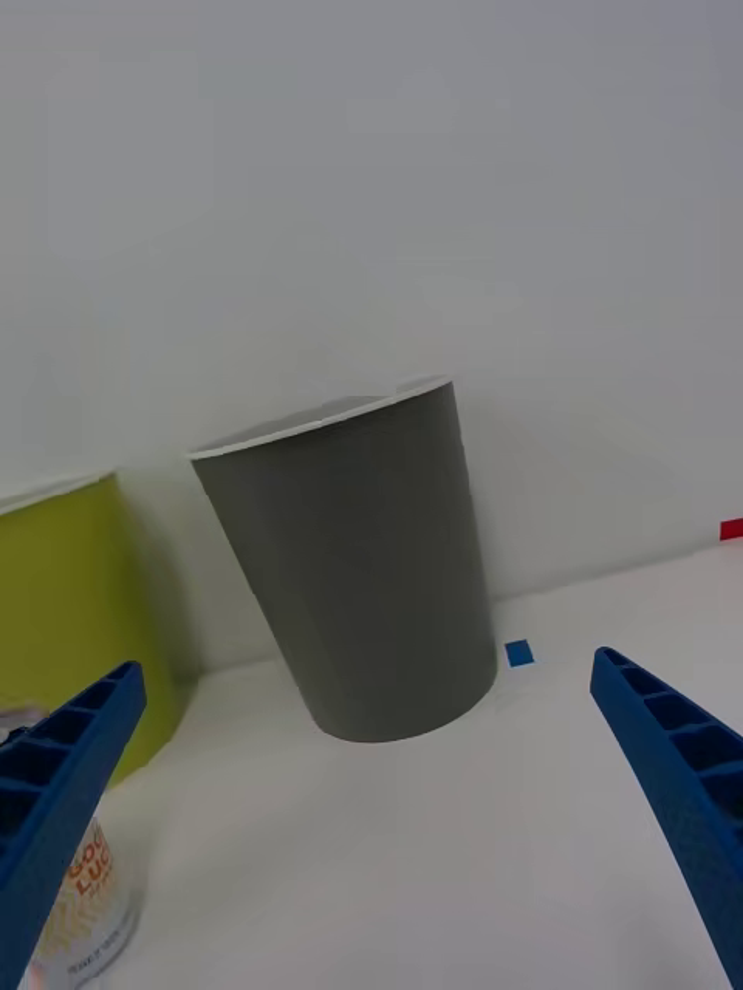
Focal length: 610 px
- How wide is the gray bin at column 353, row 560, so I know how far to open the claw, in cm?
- roughly 16.4 centimetres
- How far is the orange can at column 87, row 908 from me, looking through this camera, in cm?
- roughly 30.1 centimetres
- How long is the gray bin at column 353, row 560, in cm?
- roughly 28.7 centimetres
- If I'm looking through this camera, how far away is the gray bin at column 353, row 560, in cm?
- roughly 38.1 centimetres
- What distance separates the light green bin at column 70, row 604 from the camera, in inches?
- roughly 17.3 inches
